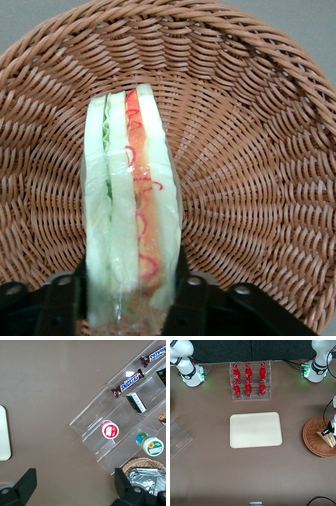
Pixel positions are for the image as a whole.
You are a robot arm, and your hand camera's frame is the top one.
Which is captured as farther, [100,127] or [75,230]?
[75,230]

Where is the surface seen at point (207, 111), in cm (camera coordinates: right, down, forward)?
(3.1, -4.4, 21.5)

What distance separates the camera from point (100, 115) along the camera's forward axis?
170 mm

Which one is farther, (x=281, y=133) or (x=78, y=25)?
(x=281, y=133)

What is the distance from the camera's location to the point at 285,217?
227 millimetres

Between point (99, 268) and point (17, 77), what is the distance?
137mm

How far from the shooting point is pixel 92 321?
0.12 m

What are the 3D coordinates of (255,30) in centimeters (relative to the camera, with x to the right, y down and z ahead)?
(5.4, -8.5, 17.2)

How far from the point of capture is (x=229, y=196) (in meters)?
0.22

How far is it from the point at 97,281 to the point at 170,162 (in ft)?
0.24

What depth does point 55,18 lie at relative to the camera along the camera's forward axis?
167mm

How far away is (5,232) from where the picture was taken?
214 millimetres

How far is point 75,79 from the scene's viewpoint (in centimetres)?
20.0

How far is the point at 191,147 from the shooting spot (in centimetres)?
22.0

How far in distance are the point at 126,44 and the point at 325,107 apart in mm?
137

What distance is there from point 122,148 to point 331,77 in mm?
190

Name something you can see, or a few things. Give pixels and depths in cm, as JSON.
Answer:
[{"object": "basket", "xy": [268, 140], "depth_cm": 21.9}, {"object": "sandwich", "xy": [132, 210], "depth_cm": 13.4}]

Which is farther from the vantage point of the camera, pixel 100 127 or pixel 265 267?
pixel 265 267
